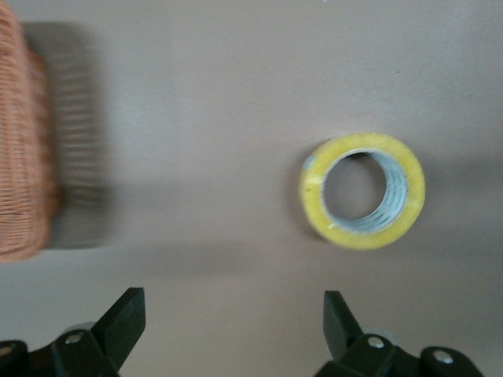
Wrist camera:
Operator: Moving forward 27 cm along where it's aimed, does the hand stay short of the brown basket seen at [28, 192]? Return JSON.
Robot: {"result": false}
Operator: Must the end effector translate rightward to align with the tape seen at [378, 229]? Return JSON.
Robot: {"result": true}
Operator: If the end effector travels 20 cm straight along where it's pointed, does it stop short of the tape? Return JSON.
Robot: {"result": false}
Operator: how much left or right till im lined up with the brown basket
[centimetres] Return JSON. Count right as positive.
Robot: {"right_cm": -19.9}
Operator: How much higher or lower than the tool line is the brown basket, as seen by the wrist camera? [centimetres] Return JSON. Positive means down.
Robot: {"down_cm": -5.2}
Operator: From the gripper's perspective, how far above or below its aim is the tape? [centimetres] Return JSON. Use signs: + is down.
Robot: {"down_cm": -1.6}
